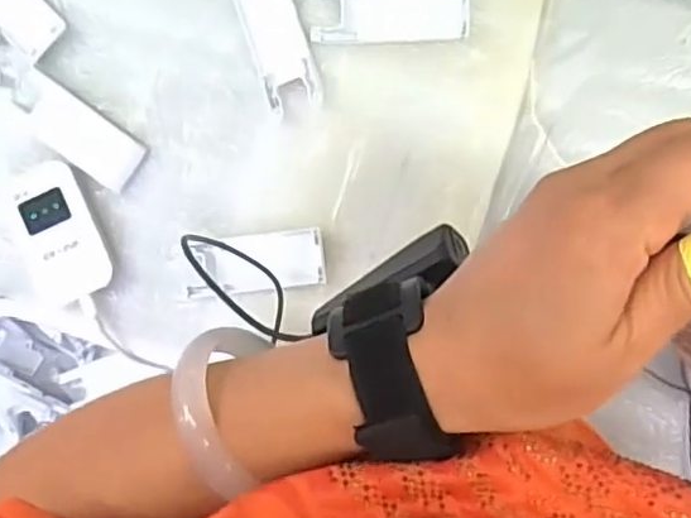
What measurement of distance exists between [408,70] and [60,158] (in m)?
0.26

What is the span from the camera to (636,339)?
0.20 metres

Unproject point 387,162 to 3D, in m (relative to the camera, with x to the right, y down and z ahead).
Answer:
(0.029, -0.067, 0.493)

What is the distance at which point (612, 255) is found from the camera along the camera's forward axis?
0.19 metres

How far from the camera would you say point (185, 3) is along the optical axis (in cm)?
51.2

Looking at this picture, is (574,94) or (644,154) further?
(574,94)

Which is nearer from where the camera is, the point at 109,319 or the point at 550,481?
the point at 550,481

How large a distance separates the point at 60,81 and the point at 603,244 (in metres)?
0.46

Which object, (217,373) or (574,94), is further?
(574,94)

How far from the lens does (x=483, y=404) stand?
8.63 inches

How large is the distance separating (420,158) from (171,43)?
7.75 inches

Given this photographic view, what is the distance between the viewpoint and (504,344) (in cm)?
20.5

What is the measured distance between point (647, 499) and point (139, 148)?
0.42 m

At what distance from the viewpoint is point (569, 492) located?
236 mm

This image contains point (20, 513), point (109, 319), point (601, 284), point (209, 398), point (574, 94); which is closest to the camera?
point (601, 284)

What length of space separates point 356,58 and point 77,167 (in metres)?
0.22

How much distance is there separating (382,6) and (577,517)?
359 millimetres

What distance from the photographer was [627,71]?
0.47 m

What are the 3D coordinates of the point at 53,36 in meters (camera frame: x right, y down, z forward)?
(-0.211, -0.162, 0.528)

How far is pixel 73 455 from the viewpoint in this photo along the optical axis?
267mm

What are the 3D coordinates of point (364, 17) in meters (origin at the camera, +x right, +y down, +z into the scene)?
(0.013, -0.163, 0.483)

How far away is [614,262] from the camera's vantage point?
19.0 cm

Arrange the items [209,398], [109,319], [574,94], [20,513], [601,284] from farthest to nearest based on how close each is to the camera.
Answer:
[109,319] > [574,94] > [209,398] > [20,513] > [601,284]
